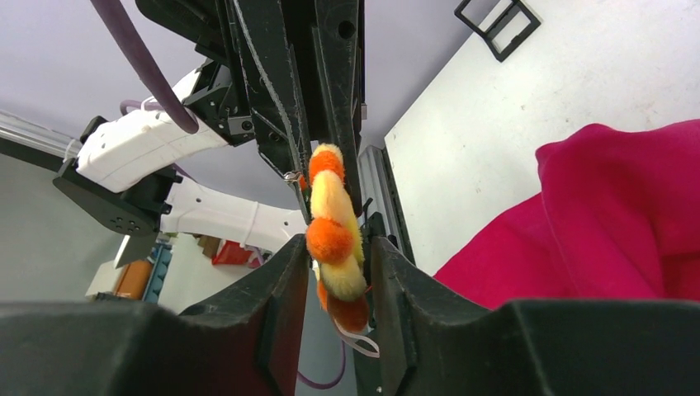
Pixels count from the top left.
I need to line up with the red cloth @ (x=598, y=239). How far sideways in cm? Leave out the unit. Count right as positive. 16.4
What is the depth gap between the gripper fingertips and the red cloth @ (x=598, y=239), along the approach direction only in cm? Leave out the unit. 4.3
